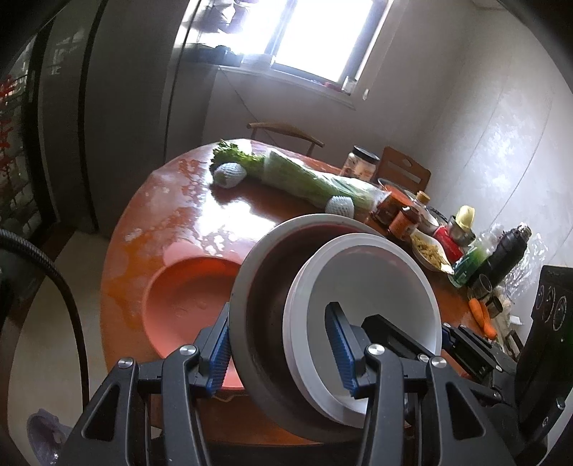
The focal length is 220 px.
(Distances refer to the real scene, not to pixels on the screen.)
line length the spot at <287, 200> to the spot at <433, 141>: 144.9 cm
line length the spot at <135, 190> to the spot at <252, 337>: 104.7 cm
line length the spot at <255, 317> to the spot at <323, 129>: 146.1 cm
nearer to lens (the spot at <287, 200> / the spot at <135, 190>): the spot at <287, 200>
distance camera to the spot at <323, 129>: 128.2 cm
